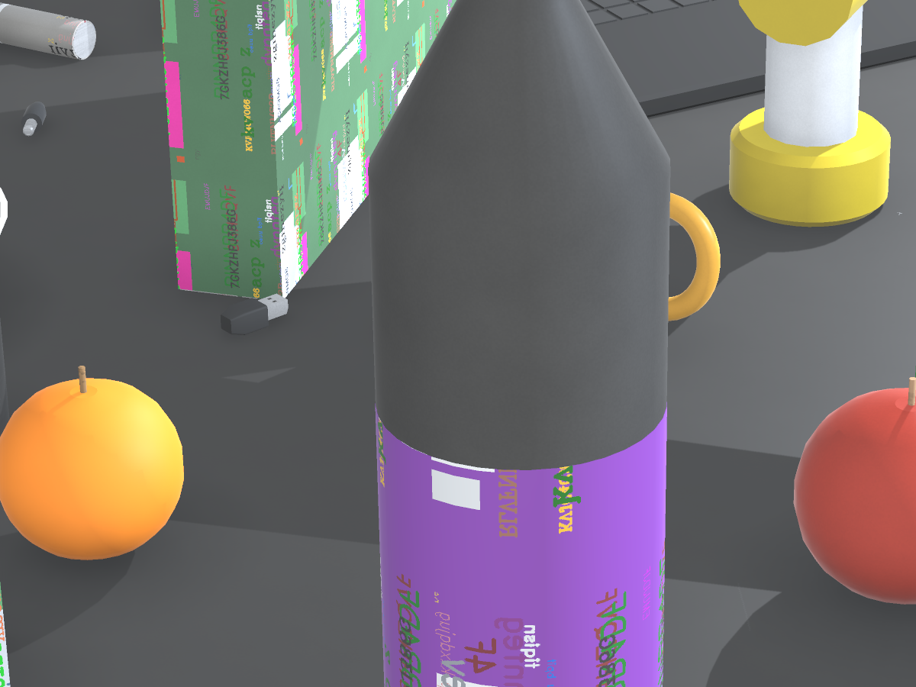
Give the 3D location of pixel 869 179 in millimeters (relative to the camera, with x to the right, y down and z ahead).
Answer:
(188, -75, 1404)

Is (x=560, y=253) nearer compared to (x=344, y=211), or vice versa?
(x=560, y=253)

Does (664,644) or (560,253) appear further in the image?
(664,644)

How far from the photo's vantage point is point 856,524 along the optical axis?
1.08 m

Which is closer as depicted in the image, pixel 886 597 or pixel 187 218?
pixel 886 597

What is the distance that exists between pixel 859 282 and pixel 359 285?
22.1 cm

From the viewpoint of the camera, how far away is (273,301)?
1328 millimetres

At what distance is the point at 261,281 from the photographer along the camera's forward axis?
4.414 feet

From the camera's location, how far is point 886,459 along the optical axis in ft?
3.52

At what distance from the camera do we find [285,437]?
1236 millimetres

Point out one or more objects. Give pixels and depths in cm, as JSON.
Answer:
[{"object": "plug", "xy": [33, 118], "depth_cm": 152.2}]

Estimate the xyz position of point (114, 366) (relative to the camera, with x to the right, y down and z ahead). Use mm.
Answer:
(-145, 9, 1295)

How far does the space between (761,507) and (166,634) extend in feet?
0.78

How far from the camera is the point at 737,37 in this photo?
1.59 metres

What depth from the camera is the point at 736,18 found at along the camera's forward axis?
5.310 ft

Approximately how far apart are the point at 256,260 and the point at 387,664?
414mm

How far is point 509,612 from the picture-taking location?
35.81 inches

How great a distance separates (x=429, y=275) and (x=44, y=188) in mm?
626
